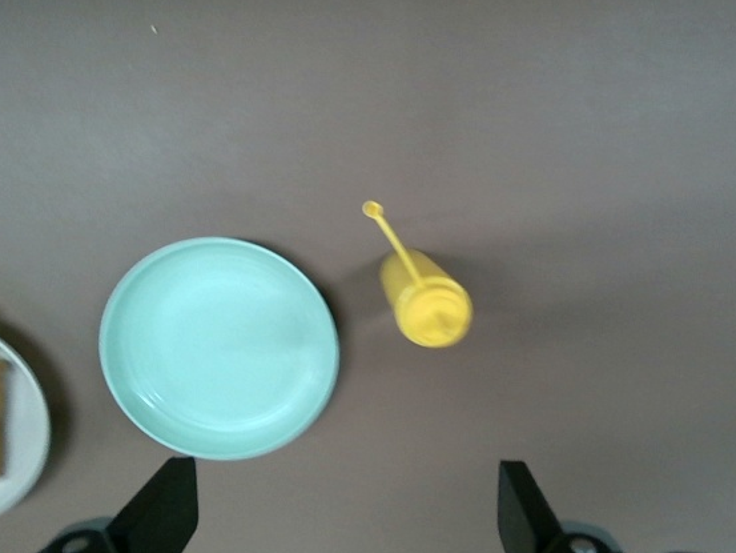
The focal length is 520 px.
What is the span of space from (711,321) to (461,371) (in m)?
0.256

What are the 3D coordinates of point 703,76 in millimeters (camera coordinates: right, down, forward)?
(302, -180, 452)

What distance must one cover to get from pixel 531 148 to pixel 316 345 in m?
0.260

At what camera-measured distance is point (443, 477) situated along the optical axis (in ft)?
1.664

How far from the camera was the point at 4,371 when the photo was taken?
1.484 ft

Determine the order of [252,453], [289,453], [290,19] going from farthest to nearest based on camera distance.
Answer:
[289,453], [252,453], [290,19]

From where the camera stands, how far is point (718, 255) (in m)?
0.482

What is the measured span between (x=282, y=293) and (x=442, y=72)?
0.770 ft

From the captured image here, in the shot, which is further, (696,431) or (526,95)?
(696,431)

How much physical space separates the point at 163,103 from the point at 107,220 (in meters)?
0.110

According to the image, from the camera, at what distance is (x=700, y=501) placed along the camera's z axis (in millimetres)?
530

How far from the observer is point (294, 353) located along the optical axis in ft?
1.532

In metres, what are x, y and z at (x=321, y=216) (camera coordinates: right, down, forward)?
(-0.040, -0.052, 0.455)

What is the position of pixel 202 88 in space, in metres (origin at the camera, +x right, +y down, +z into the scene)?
(-0.136, -0.155, 0.432)

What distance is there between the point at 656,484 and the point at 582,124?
378 millimetres

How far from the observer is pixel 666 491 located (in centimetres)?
52.5

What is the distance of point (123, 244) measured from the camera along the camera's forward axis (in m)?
0.449

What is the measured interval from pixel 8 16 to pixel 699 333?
0.669 metres

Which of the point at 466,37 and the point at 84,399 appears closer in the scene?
the point at 466,37

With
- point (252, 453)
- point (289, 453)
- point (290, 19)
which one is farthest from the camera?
point (289, 453)

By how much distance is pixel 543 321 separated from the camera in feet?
1.584

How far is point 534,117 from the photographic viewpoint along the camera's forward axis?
0.449 meters

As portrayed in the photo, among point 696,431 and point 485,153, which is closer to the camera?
point 485,153
